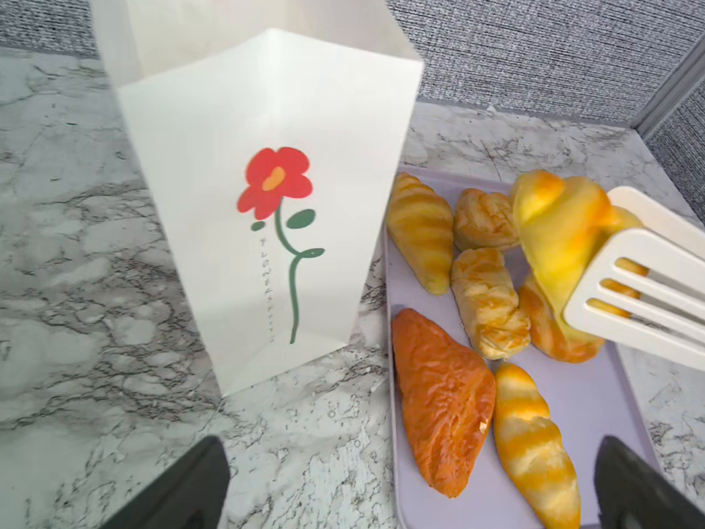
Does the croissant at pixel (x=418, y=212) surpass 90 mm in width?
No.
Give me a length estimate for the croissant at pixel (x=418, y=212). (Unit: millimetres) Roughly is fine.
About 108 mm.
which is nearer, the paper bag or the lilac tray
The paper bag.
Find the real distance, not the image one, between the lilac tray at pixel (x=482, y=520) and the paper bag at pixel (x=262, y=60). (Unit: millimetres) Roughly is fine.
About 343 mm.
